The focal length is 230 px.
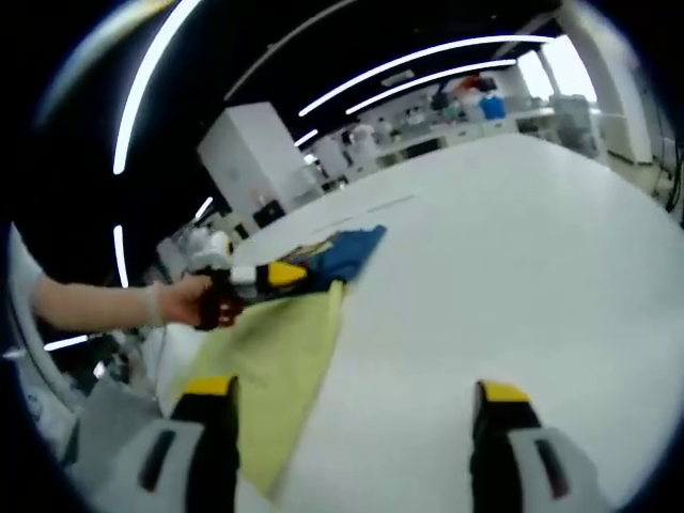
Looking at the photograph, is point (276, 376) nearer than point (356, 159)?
Yes

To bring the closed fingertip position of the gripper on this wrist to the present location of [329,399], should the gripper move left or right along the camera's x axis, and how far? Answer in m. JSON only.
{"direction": "left", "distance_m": 0.029}

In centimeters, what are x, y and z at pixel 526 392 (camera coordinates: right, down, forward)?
(10.1, 6.7, 8.7)

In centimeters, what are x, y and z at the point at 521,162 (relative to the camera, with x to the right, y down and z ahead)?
(37.1, -24.9, 34.2)

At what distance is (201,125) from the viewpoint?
2.221 meters

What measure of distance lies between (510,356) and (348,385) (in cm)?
12.1

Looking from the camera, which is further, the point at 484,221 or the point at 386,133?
the point at 386,133

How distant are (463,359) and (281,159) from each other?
3.436 m

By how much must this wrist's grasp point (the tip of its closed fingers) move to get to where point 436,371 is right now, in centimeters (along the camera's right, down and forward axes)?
(4.6, 1.0, 0.8)

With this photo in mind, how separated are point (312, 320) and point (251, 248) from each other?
0.908m

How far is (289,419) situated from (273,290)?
185 millimetres

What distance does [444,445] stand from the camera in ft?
0.300

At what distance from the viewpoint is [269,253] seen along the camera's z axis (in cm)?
69.1

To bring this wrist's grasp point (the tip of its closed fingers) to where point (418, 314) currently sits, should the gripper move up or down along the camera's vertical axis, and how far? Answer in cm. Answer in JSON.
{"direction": "up", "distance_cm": 2.2}

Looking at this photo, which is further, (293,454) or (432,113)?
(432,113)

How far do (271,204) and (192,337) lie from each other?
8.471 ft

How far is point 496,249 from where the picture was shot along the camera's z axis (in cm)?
19.6

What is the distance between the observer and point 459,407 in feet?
0.348

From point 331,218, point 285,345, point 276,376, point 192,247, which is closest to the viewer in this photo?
point 276,376

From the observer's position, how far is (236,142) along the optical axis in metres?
2.361

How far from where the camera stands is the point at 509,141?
1.757 ft

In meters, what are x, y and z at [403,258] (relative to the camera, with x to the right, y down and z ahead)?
(0.064, -0.023, 0.276)

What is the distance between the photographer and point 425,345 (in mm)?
158

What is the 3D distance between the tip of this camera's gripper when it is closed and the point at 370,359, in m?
0.048

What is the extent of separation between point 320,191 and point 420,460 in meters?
3.090

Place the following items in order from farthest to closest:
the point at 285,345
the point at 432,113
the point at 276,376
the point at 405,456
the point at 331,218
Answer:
the point at 432,113 → the point at 331,218 → the point at 285,345 → the point at 276,376 → the point at 405,456

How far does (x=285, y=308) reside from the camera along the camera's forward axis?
1.040 ft
